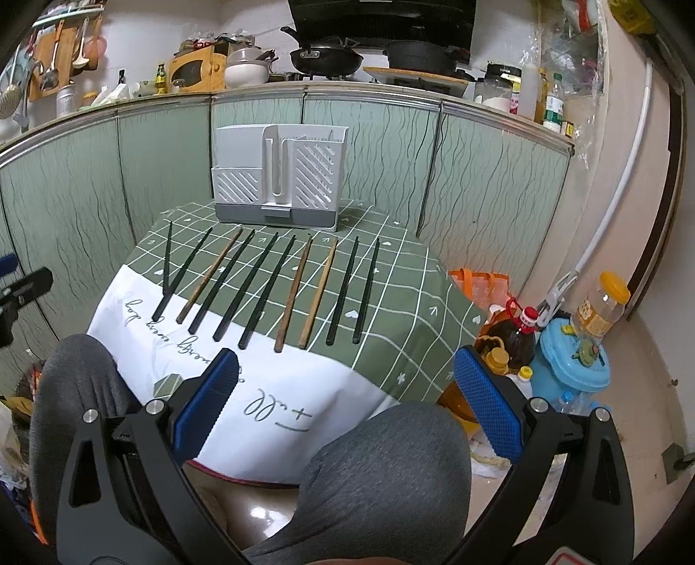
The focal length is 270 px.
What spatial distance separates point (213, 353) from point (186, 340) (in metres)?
0.041

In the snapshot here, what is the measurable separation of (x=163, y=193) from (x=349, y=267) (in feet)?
2.871

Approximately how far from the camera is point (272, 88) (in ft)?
2.471

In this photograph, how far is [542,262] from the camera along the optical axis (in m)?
0.709

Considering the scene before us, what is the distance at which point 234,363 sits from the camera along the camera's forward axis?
0.333 ft

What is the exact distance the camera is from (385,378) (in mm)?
275

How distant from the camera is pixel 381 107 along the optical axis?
695 millimetres

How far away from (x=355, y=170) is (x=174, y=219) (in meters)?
0.584

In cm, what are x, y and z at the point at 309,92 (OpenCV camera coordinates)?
(-12.0, -61.8, 73.4)

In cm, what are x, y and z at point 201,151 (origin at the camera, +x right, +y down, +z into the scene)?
(-60.6, -53.3, 92.5)

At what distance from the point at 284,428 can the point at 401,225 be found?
44.4 centimetres

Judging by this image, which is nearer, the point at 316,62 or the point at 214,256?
the point at 214,256

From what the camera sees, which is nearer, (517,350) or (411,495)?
(411,495)

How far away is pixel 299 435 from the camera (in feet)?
0.693

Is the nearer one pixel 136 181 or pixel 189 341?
pixel 189 341

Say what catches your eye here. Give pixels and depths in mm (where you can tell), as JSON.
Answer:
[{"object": "green checked cloth", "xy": [413, 313], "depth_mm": 319}, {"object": "jar", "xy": [602, 304]}, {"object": "white slotted utensil holder", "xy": [278, 176], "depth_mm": 428}, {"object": "blue tub", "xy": [569, 365]}]

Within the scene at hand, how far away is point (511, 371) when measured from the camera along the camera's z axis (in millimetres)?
548

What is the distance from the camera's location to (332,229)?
47.7cm
